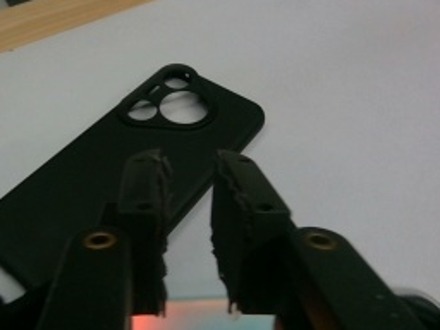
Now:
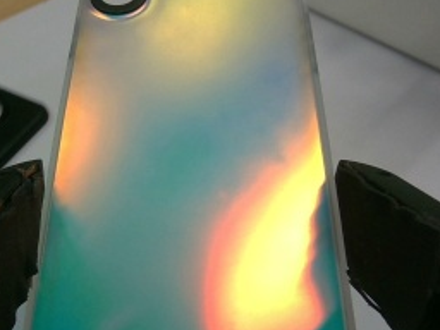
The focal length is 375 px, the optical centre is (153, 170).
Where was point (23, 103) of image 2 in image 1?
[234, 98]
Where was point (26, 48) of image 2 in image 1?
[212, 30]
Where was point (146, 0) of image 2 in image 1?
out of view
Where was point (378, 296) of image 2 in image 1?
on the gripper
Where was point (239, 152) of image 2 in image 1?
out of view
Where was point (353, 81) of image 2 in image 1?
out of view
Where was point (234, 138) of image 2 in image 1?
out of view
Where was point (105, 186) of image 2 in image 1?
out of view
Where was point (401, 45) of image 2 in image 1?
out of view
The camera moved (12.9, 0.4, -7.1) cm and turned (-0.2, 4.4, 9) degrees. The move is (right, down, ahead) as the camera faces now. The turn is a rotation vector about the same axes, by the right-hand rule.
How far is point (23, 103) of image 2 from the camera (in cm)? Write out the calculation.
In image 1: (234, 98)
Lens distortion: small
With the camera's turn undone = (234, 98) rotated by (0.2, -4.4, -9) degrees = (192, 88)
Parallax in x = 192 − 23 = 169 px
Pixels from centre = 192 − 153 = 39 px
Depth = (focal length × move right − pixels from centre × move ahead) ÷ parallax = (375 × 12.9 − 39 × (-7.1)) ÷ 169 = (4837.5 − (-276.9)) ÷ 169 = 5114.4 ÷ 169 = 30.3 cm
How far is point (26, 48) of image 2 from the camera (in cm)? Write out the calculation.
In image 1: (212, 30)
Lens distortion: small
With the camera's turn undone = (212, 30) rotated by (0.2, -4.4, -9) degrees = (160, 24)
Parallax in x = 160 − 26 = 134 px
Pixels from centre = 160 − 153 = 7 px
Depth = (focal length × move right − pixels from centre × move ahead) ÷ parallax = (375 × 12.9 − 7 × (-7.1)) ÷ 134 = (4837.5 − (-49.7)) ÷ 134 = 4887.2 ÷ 134 = 36.5 cm
